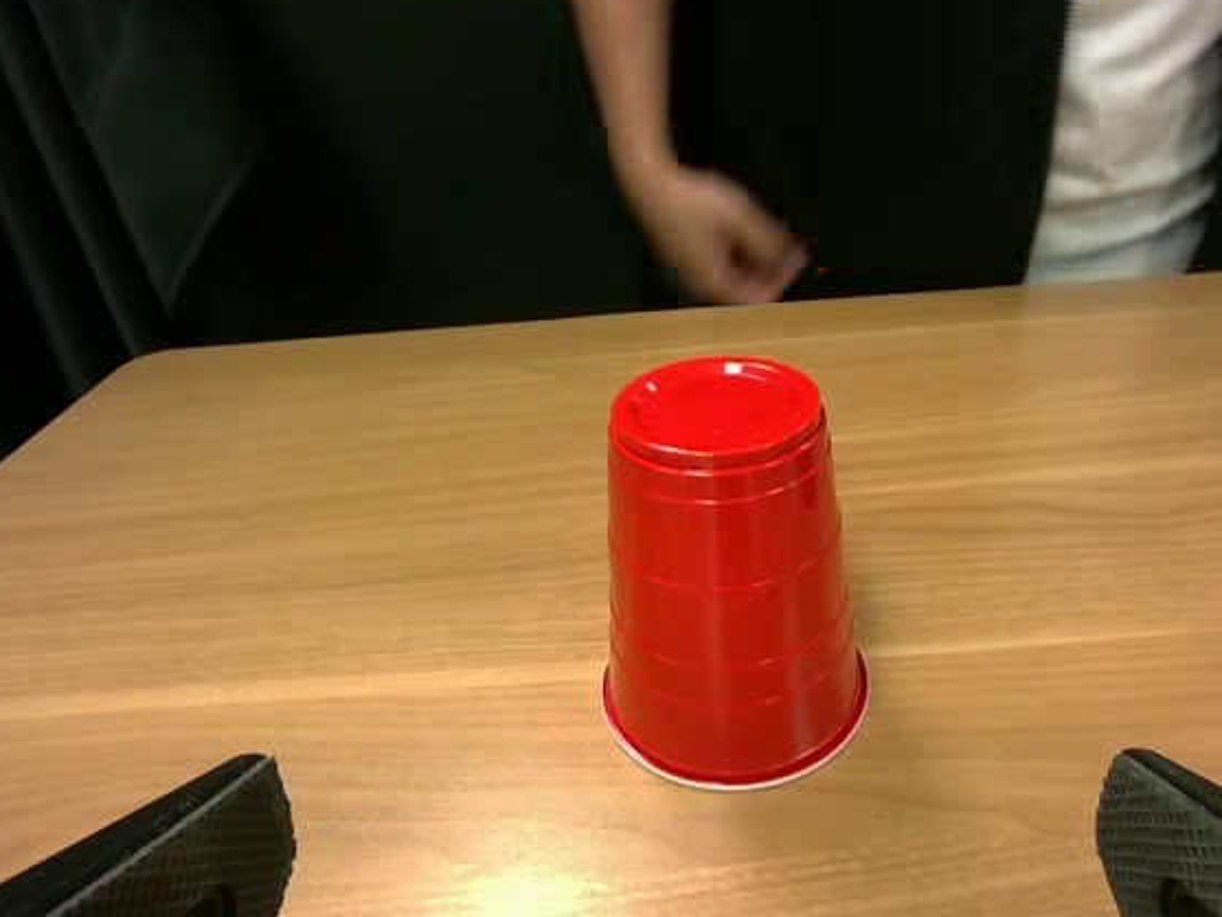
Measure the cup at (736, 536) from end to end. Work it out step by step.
True span: about 13.6 cm
Opposite edges: (736, 356), (736, 788)
Apparent span = 788 - 356 = 432 px
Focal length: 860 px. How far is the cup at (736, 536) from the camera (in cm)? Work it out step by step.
Distance = focal length * true span / apparent span = 860 * 13.6 / 432 = 27.1 cm
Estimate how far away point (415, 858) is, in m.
0.259
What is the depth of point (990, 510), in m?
0.386
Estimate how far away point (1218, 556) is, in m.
0.348
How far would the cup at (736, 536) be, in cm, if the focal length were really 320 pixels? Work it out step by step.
Distance = focal length * true span / apparent span = 320 * 13.6 / 432 = 10.1 cm
